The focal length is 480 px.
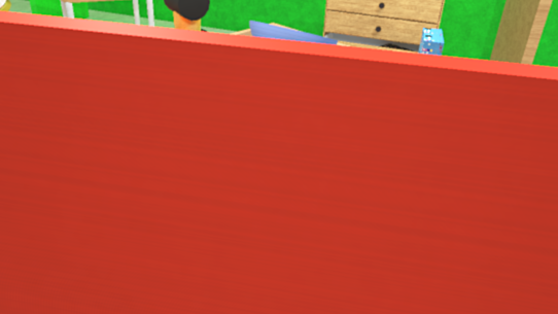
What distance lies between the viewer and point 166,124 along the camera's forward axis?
303mm

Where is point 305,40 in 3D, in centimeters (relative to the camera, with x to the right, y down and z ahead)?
(5.2, -23.3, 96.4)

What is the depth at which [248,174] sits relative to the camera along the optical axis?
311 millimetres

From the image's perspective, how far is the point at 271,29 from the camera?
966mm

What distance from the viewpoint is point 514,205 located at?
0.287m

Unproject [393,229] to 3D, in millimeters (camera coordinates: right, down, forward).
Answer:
(74, 46, 311)

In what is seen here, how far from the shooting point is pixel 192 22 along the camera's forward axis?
1231 millimetres

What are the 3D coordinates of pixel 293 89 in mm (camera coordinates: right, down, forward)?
(8, -39, 275)

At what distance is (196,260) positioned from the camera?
358mm

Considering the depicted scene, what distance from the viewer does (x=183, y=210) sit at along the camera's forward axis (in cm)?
33.6

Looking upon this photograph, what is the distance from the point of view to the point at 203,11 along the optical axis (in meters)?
1.220

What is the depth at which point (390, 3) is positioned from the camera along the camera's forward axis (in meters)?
2.229
